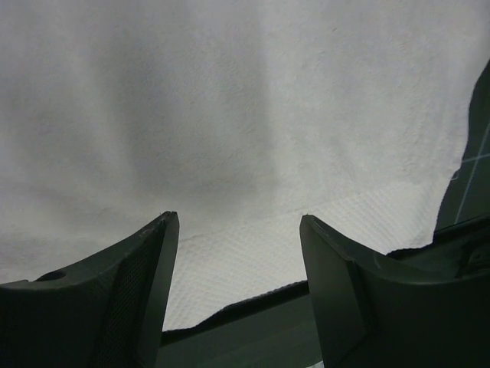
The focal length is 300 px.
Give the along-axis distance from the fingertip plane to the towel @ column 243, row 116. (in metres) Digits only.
0.054
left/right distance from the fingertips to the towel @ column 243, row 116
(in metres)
right: 0.003
